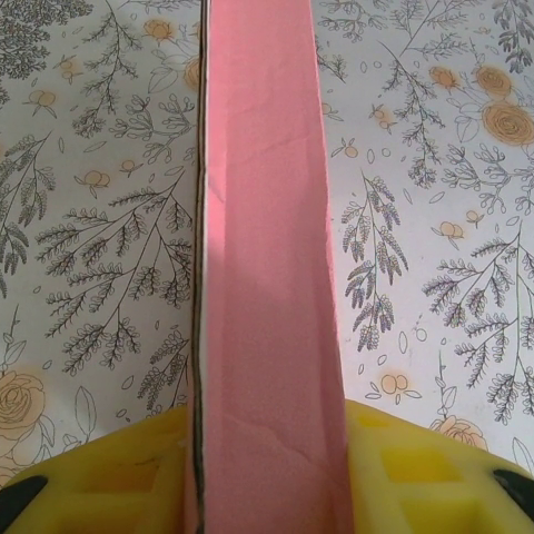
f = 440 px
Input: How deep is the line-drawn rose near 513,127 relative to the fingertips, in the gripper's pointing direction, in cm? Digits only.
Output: 23.8
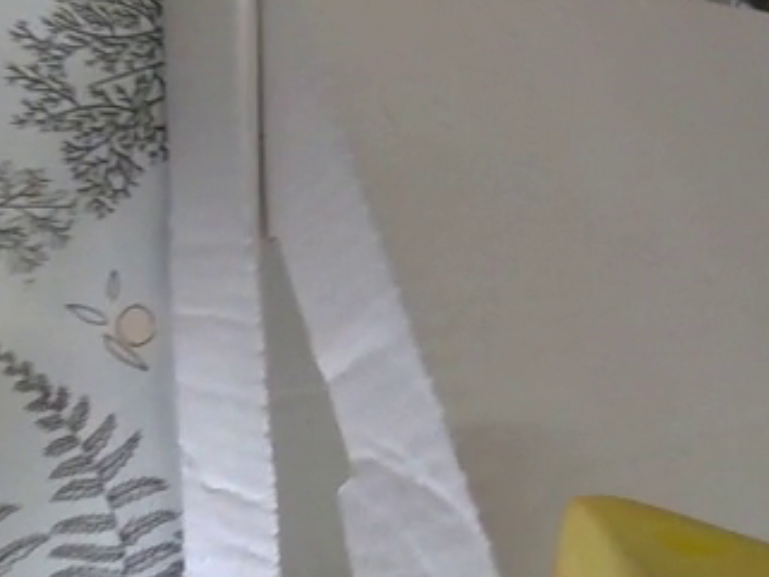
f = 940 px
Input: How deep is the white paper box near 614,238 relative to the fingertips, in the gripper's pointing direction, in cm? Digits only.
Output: 6.9
